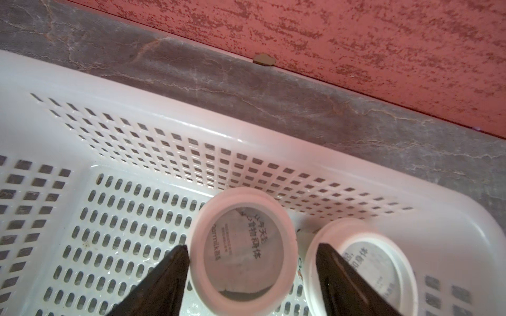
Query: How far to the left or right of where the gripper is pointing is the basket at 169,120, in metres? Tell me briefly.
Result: Taken left-right from the claw, the basket at 169,120 is located 0.045 metres to the left.
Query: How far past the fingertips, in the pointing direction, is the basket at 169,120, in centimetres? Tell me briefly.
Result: To be level with the basket at 169,120, the gripper must still advance 3.3 centimetres.
